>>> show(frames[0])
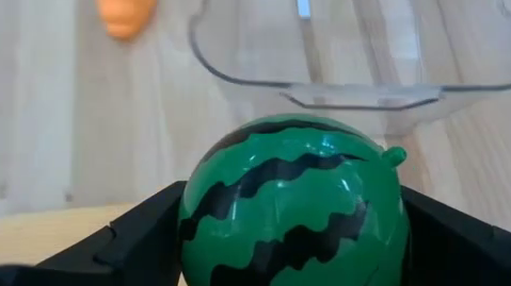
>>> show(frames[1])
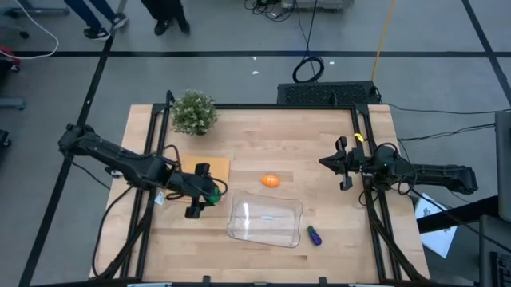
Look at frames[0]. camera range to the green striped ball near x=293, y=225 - 6.8 centimeters
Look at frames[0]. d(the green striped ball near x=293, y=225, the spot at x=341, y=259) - 1.1 centimeters
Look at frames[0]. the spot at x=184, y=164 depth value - 25.8 centimeters
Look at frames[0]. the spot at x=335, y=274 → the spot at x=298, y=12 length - 26.3 centimeters
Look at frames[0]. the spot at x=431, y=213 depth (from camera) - 8.2 centimeters
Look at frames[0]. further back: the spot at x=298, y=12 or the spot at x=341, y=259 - the spot at x=298, y=12
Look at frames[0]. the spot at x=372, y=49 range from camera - 28.0 centimeters
